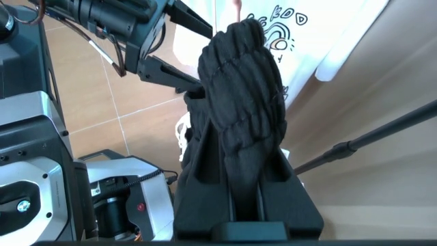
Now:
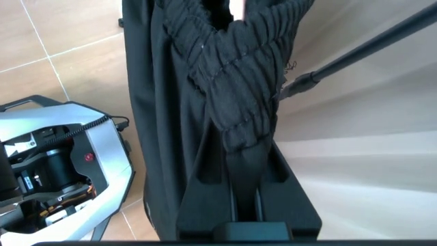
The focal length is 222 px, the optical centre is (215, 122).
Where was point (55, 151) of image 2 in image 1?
[114, 199]
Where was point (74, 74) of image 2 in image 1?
[136, 132]
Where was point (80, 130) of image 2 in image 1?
[136, 181]
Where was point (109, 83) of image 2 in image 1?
[163, 139]
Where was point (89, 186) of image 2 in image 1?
[136, 236]
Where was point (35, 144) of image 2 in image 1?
[99, 191]
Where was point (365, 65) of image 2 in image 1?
[407, 133]
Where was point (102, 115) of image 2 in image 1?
[156, 169]
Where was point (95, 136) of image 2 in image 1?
[148, 188]
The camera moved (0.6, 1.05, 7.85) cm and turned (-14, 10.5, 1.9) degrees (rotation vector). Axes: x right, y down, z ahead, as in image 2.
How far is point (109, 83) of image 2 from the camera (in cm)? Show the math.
Match in image 1: (163, 139)
Lens distortion: small
Without the rotation = (163, 139) rotated by (14, -10.5, -1.9) degrees = (116, 86)
Parallax in x = 116 - 109 = 7 px, too small to triangulate
Depth ~ 115.3 cm
